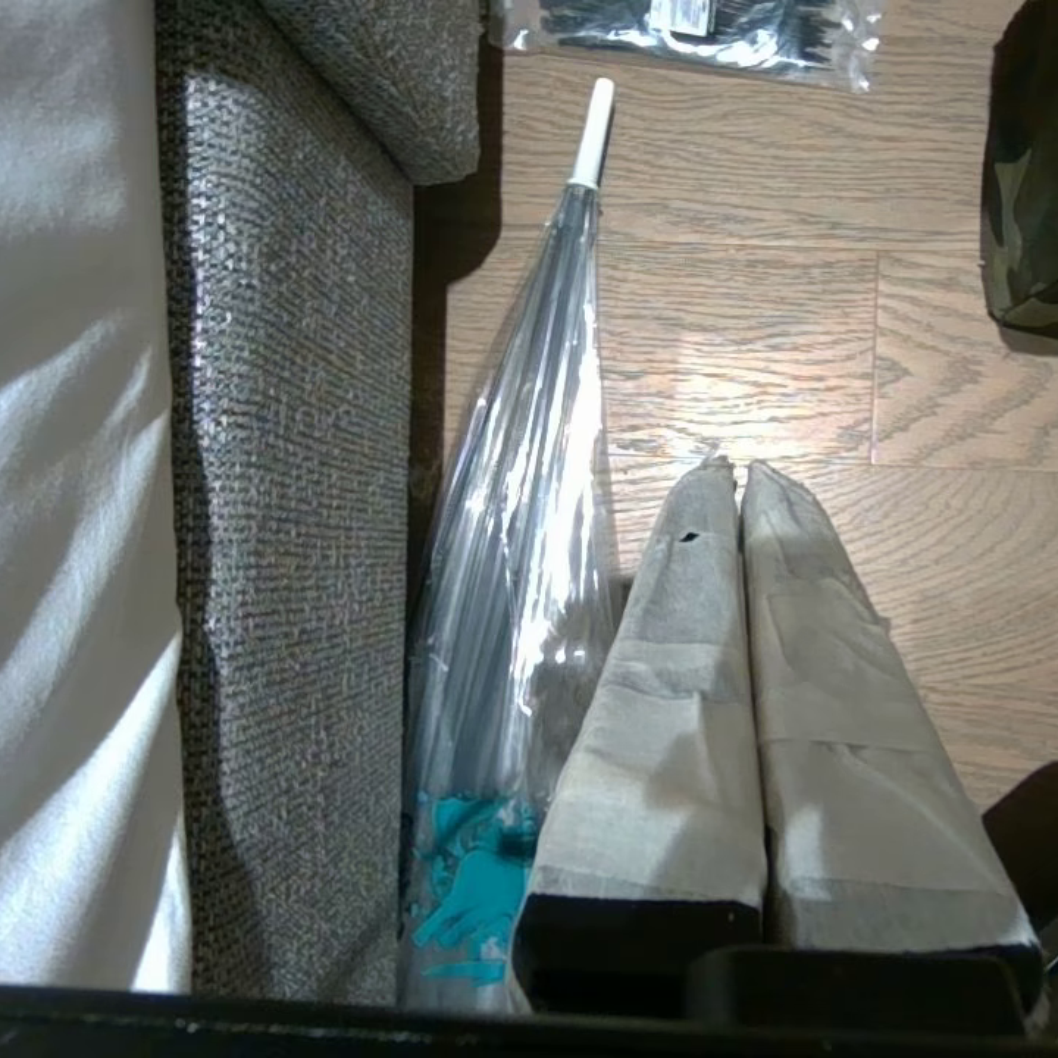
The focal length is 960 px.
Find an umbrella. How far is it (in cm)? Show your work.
Position in the image: (516, 619)
Opposite edges: (435, 527), (613, 564)
Size in the image = √((613 − 435)² + (564 − 527)²) = 182 px
True size ≈ 10.5 cm
Depth = focal length × true size ÷ size in the image = 960 × 10.5 ÷ 182 = 55.4 cm
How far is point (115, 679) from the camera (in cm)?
23.3
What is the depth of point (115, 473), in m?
0.235
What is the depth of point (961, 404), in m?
0.583
